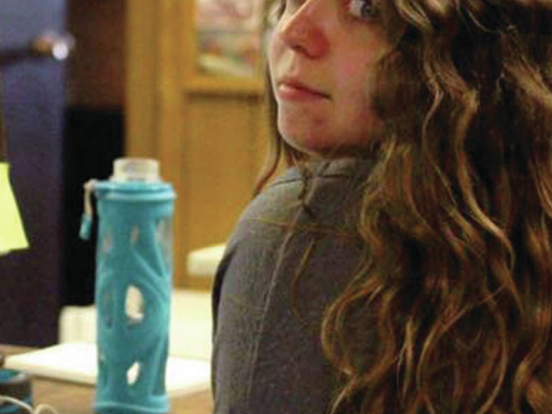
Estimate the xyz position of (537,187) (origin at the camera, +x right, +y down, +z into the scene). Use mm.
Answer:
(159, -12, 1080)

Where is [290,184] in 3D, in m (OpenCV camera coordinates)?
(0.01, -0.01, 1.10)

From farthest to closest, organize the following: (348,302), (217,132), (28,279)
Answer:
(217,132) → (28,279) → (348,302)

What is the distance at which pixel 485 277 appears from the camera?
1.05 meters

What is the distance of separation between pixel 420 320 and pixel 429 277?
3 centimetres

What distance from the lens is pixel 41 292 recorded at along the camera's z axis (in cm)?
352

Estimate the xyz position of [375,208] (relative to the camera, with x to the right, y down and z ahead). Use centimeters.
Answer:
(6, 0, 106)

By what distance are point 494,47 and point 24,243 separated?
2.23ft

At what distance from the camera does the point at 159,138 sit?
14.6 feet

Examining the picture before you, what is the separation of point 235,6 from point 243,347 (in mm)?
3340

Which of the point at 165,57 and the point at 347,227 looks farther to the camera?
the point at 165,57

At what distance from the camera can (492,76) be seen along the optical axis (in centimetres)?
110

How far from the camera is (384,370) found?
3.35 ft

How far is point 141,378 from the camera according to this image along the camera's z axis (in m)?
1.61

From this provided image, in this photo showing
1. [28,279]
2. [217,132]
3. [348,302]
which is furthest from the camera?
[217,132]

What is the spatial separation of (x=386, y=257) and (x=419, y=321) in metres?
0.04

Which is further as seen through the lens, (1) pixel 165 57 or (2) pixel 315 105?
(1) pixel 165 57

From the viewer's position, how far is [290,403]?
1.05m

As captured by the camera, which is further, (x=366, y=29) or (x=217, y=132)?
(x=217, y=132)

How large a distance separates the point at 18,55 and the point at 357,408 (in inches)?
98.5

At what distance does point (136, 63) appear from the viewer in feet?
14.7

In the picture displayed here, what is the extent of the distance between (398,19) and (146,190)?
21.5 inches

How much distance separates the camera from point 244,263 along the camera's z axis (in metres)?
1.10
